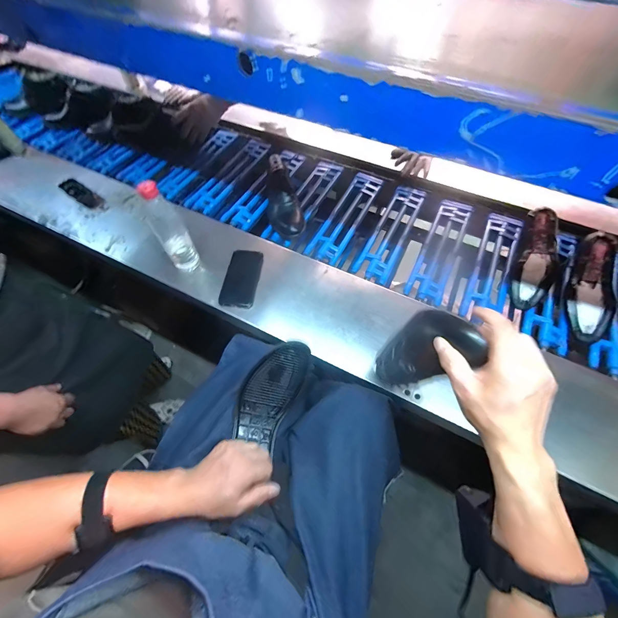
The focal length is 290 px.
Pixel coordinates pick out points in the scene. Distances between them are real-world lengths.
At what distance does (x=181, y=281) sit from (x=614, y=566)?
4.541 ft

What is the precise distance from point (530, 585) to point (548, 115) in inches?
17.54

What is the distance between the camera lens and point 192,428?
51.1 centimetres

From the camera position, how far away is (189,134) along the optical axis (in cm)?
105.7

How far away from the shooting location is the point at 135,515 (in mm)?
355

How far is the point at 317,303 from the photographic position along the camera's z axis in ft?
2.21

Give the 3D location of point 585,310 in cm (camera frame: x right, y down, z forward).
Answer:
(64.6, 0.3, 67.5)

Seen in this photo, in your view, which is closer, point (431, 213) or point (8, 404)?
point (8, 404)

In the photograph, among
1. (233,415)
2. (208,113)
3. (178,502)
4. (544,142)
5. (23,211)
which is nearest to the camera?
(544,142)

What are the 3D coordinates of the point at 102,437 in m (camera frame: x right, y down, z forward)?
(-0.694, 0.432, 0.968)

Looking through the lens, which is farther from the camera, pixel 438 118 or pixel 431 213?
pixel 431 213

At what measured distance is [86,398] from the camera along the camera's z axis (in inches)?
34.32

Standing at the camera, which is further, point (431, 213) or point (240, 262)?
point (431, 213)

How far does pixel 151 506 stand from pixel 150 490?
19mm

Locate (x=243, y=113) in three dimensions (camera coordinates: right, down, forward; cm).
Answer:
(-30.3, -90.1, 133.2)

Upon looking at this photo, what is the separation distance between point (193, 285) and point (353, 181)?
2.057 feet

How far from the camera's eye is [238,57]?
16.39 inches

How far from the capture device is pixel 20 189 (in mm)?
927

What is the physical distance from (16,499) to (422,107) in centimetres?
64.5

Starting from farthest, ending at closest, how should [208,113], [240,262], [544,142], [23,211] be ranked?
1. [208,113]
2. [23,211]
3. [240,262]
4. [544,142]

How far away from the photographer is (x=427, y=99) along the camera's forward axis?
350 mm

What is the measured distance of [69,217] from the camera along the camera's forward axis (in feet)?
2.82

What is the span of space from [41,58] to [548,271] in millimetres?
2516
